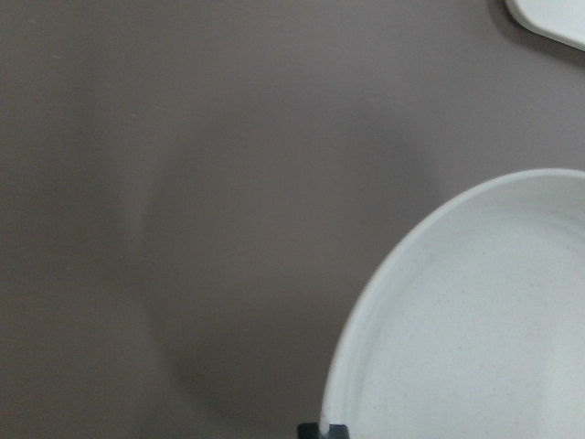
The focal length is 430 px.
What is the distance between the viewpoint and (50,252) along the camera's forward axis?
0.701 ft

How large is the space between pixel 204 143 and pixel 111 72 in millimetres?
60

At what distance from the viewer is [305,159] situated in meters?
0.260

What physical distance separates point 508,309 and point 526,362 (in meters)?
0.025

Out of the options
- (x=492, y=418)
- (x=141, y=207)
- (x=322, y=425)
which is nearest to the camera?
(x=322, y=425)

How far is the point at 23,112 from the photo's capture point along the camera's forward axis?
213mm

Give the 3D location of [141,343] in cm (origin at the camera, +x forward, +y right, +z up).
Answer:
(22.7, -8.1, -6.5)

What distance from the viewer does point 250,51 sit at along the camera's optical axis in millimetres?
251

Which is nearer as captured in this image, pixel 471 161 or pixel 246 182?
pixel 246 182

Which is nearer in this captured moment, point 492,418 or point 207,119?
point 492,418

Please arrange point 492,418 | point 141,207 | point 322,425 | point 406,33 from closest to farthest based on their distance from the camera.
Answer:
point 322,425 < point 492,418 < point 141,207 < point 406,33

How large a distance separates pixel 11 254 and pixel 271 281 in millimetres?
134

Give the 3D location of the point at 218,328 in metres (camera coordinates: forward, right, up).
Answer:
(0.240, -0.042, -0.060)

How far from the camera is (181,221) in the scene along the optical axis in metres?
0.235

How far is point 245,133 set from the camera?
0.248 metres

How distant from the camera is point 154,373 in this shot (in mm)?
229

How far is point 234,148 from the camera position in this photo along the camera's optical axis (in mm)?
246

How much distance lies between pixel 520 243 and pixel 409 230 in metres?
0.099

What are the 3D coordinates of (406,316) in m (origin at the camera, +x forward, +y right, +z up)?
(0.173, 0.046, -0.039)

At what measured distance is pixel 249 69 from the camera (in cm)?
25.0

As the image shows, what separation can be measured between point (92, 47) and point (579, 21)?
0.360 metres

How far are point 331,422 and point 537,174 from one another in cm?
12.6
